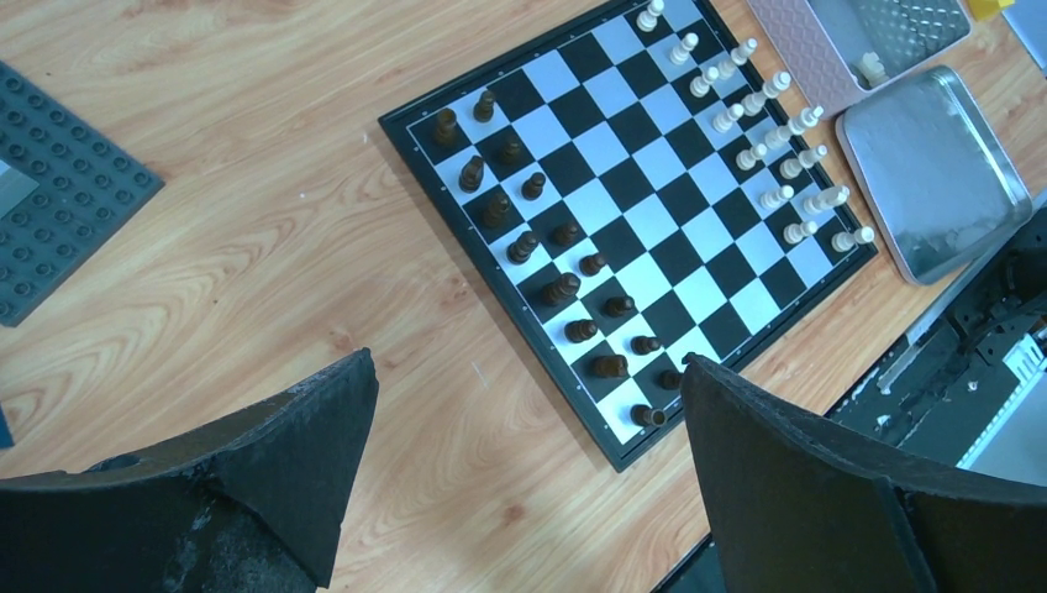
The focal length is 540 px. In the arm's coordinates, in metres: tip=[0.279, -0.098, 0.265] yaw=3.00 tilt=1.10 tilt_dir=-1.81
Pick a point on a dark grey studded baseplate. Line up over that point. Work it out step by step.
Dark grey studded baseplate: pixel (78, 185)
Going straight down, the gripper lands at: (460, 390)
Offset right in the image ≈ -0.258 m
Offset up in the image ≈ 0.128 m
Image right, in the arm's axes = (cos(yaw), sin(yaw)) = (cos(3.00), sin(3.00)) = (-0.990, 0.141)
Image up, in the arm's axes = (-sin(yaw), cos(yaw)) = (-0.141, -0.990)
Move = offset right · image right + offset up · image up = -0.258 · (-0.990, 0.141) + 0.128 · (-0.141, -0.990) = (0.237, -0.163) m
Target = tip + move = (0.279, -0.098) + (0.237, -0.163) = (0.516, -0.261) m
Length of the move = √(0.237² + (-0.163)²) = 0.288 m
Lined up to begin with (within 0.02 m)? 0.288 ≥ 0.02, so no
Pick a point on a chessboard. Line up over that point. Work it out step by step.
Chessboard: pixel (699, 281)
Going straight down, the gripper lands at: (460, 390)
Offset right in the image ≈ 0.188 m
Offset up in the image ≈ 0.089 m
Image right, in the arm's axes = (cos(yaw), sin(yaw)) = (cos(3.00), sin(3.00)) = (-0.990, 0.141)
Image up, in the arm's axes = (-sin(yaw), cos(yaw)) = (-0.141, -0.990)
Move = offset right · image right + offset up · image up = 0.188 · (-0.990, 0.141) + 0.089 · (-0.141, -0.990) = (-0.199, -0.062) m
Target = tip + move = (0.279, -0.098) + (-0.199, -0.062) = (0.080, -0.160) m
Length of the move = √((-0.199)² + (-0.062)²) = 0.208 m
Lined up to begin with (within 0.02 m)? 0.208 ≥ 0.02, so no
